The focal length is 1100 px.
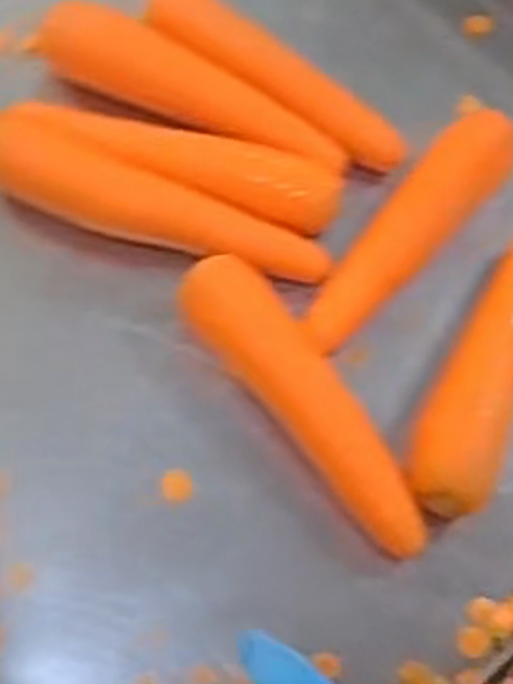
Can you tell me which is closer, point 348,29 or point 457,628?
point 457,628

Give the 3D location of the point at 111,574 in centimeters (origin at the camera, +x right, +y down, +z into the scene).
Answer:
(-7.0, 11.0, 54.1)

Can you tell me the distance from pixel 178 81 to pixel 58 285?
13.6 cm

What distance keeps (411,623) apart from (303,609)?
0.173 ft

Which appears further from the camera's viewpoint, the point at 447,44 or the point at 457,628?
the point at 447,44

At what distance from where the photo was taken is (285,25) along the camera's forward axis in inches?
27.68

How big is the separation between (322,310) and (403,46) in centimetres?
21.1

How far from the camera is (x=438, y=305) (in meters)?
0.613

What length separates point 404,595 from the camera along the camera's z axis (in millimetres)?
555

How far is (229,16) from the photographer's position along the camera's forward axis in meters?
0.664

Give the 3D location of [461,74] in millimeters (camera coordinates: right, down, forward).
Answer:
(129, -169, 695)

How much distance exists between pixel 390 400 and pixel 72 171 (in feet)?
0.689

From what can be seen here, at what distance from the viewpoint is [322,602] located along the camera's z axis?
0.548m

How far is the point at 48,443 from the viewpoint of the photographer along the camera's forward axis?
1.843ft

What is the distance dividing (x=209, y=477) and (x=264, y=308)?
0.090m

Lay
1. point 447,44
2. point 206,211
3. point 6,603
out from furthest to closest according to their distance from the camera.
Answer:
point 447,44 > point 206,211 > point 6,603

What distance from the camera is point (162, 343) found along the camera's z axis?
576mm

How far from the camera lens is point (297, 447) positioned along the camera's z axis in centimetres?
55.8

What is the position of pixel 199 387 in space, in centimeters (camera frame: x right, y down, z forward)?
(-2.9, 2.3, 56.7)

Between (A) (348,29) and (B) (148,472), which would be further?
(A) (348,29)

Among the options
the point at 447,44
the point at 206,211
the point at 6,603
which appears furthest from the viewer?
the point at 447,44

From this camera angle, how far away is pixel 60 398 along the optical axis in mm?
570

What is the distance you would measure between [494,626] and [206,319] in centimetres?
20.0
